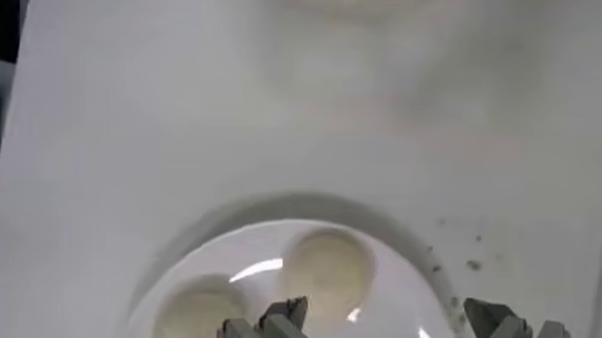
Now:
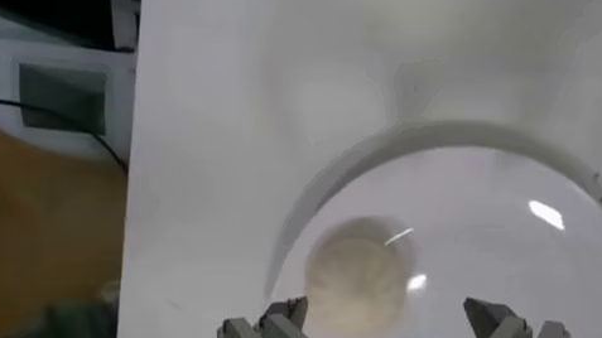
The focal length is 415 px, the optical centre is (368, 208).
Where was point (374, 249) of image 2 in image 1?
[221, 303]
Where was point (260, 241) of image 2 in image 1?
[119, 289]
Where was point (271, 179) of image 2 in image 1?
[135, 232]
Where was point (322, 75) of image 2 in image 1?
[192, 142]
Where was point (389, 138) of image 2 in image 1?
[250, 203]
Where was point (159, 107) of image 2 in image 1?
[28, 157]
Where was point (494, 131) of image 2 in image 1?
[344, 204]
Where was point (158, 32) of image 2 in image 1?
[35, 86]
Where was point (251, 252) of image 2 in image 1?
[109, 299]
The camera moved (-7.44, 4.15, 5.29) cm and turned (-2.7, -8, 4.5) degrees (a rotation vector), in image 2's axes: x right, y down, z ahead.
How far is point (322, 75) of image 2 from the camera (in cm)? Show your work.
In image 1: (192, 142)
Lens distortion: small
With the camera's turn undone = (192, 142) rotated by (2.7, 8, -4.5) degrees = (251, 137)
Parallax in x = 251 - 322 = -71 px
Pixels from centre = 251 - 368 = -117 px
Depth = (focal length · move right - pixels from centre · move ahead) / parallax = (415 · (-7.44) - (-117) · 5.29) / (-71) = (-3087.6 - (-618.93)) / (-71) = -2468.67 / (-71) = 34.8 cm
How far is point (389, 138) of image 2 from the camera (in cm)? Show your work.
In image 1: (250, 203)
Lens distortion: small
With the camera's turn undone = (250, 203) rotated by (2.7, 8, -4.5) degrees = (310, 191)
Parallax in x = 310 - 389 = -79 px
Pixels from centre = 310 - 368 = -58 px
Depth = (focal length · move right - pixels from centre · move ahead) / parallax = (415 · (-7.44) - (-58) · 5.29) / (-79) = (-3087.6 - (-306.82)) / (-79) = -2780.78 / (-79) = 35.2 cm
